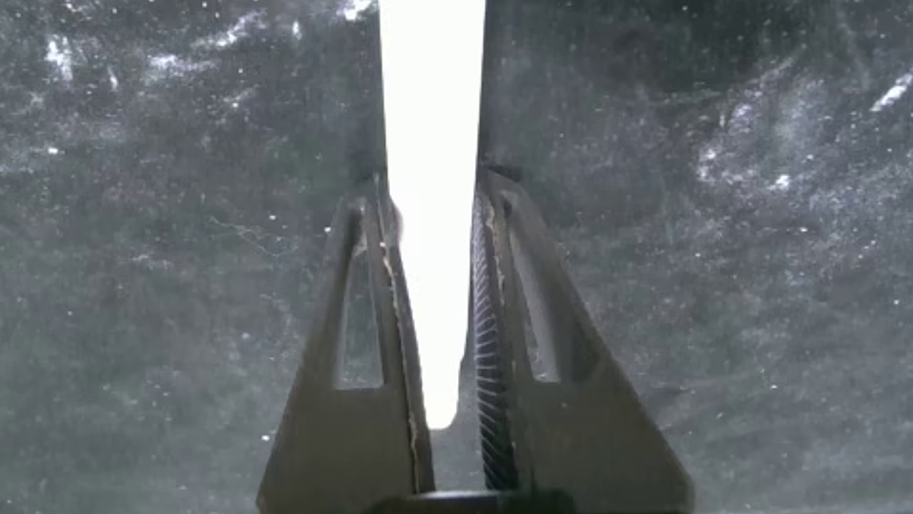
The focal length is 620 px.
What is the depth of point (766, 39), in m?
0.106
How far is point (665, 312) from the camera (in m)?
0.151
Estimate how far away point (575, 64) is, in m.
0.108
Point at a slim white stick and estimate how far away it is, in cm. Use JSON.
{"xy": [430, 85], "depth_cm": 10.6}
